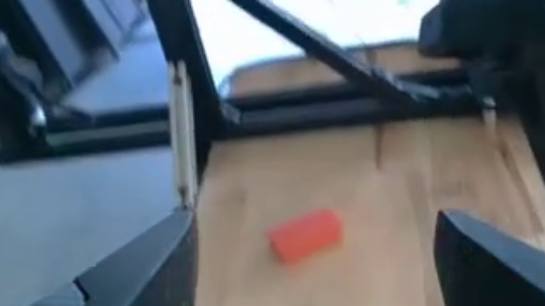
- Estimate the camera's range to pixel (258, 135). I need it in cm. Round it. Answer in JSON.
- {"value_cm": 65}
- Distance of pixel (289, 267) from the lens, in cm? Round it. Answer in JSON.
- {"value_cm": 48}
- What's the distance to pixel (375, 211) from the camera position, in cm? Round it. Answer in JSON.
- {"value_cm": 51}
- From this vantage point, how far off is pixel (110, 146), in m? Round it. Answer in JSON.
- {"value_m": 0.68}
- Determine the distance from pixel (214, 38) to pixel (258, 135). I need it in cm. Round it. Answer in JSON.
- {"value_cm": 12}
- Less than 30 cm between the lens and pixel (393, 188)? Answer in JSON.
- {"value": false}
